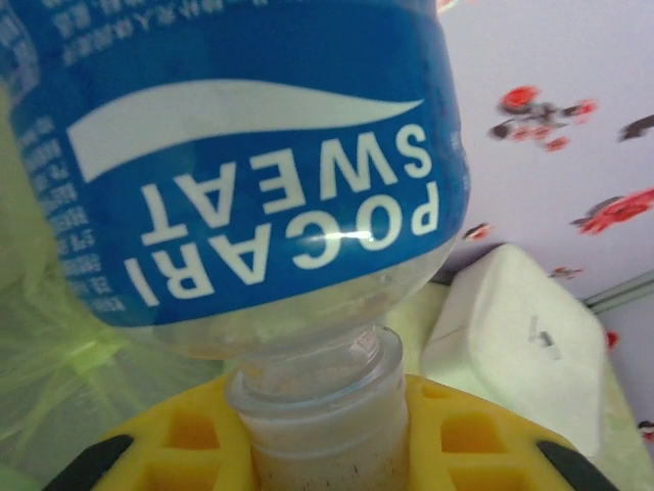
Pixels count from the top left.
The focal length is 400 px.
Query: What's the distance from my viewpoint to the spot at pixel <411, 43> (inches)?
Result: 2.5 in
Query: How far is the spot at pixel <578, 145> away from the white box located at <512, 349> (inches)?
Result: 10.2 in
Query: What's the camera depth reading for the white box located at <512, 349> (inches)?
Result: 20.2 in
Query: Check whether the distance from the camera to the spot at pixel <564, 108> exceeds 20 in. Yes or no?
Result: No
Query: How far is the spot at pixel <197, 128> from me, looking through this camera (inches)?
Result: 2.1 in
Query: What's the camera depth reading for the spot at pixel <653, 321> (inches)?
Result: 30.2 in
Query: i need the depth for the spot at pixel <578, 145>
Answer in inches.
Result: 18.0 in
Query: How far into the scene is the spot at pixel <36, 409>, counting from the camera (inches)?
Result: 13.0 in
